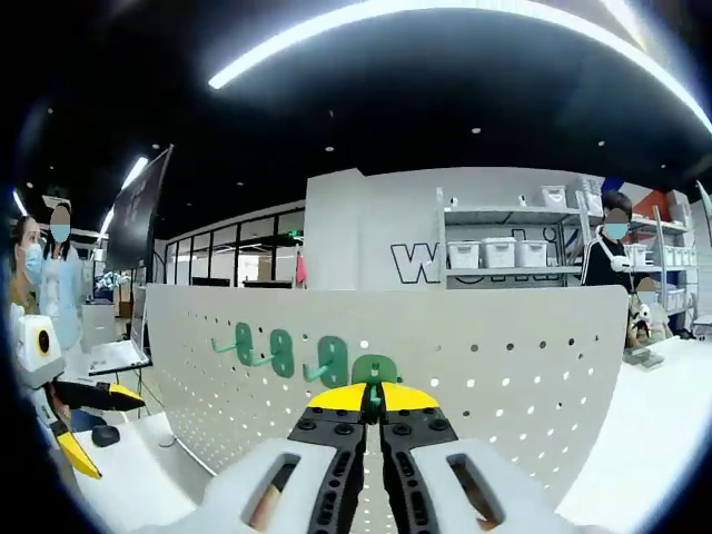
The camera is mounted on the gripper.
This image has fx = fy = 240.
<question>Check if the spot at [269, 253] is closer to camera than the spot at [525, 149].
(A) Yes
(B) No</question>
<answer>B</answer>
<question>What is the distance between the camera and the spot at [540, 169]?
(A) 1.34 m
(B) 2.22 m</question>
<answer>B</answer>
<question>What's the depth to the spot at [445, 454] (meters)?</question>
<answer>0.05 m</answer>
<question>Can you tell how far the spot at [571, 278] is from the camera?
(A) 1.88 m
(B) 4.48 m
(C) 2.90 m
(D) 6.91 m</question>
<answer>A</answer>
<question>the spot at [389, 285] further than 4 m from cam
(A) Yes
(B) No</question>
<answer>B</answer>
